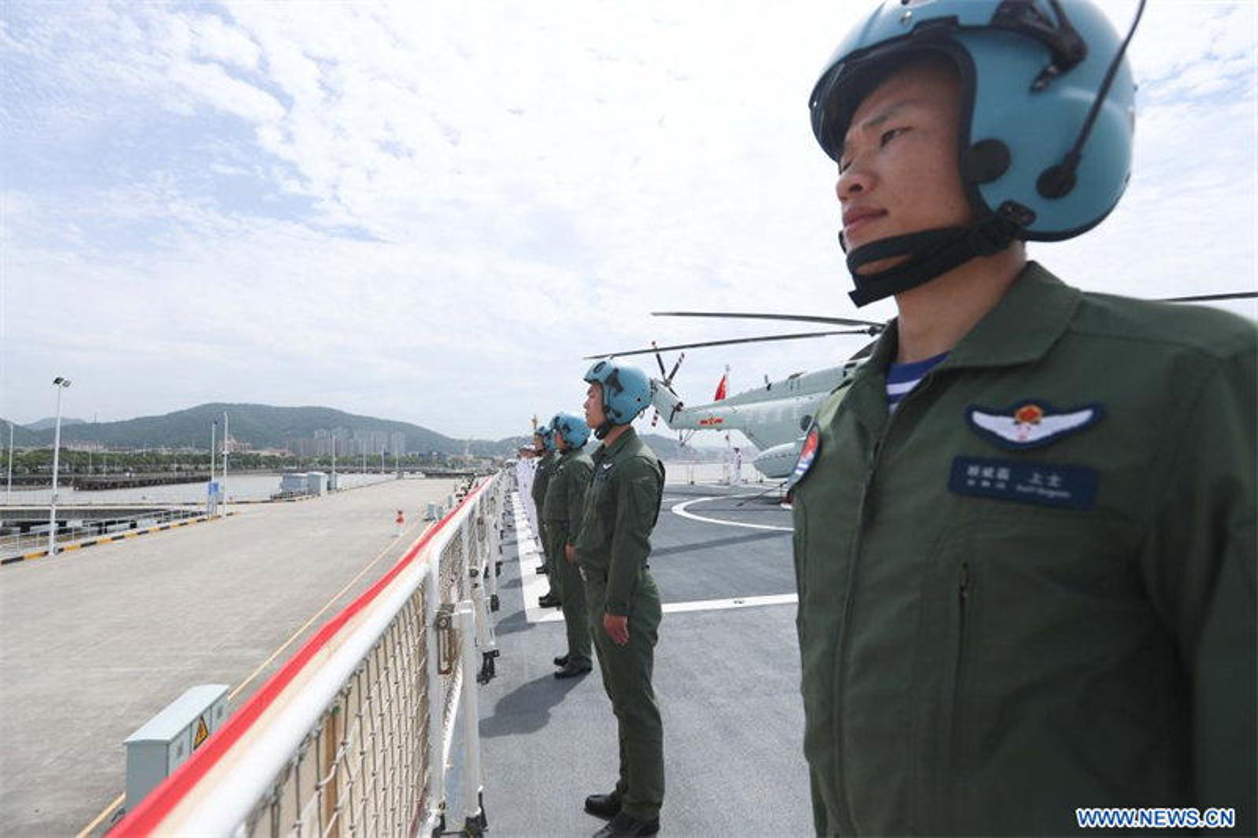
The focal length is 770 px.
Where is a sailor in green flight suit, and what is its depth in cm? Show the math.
Location: (566, 536)
Edge pixels: (566, 414), (573, 675)
Apparent size = √((573 − 566)² + (675 − 414)²) = 261 px
True size ≈ 169.7 cm
Depth = focal length × true size ÷ apparent size = 770 × 169.7 ÷ 261 = 500.6 cm
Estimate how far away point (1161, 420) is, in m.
1.091
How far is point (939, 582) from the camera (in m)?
1.194
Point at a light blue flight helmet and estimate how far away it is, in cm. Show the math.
Location: (620, 392)
Edge pixels: (617, 360), (623, 423)
Apparent size = √((623 − 617)² + (423 − 360)²) = 63 px
True size ≈ 30.0 cm
Depth = focal length × true size ÷ apparent size = 770 × 30.0 ÷ 63 = 366.7 cm
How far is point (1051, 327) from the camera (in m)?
1.202
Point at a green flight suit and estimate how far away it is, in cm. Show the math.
Location: (631, 599)
Edge pixels: (618, 439), (640, 819)
Apparent size = √((640 − 618)² + (819 − 439)²) = 381 px
True size ≈ 142.7 cm
Depth = focal length × true size ÷ apparent size = 770 × 142.7 ÷ 381 = 288.4 cm
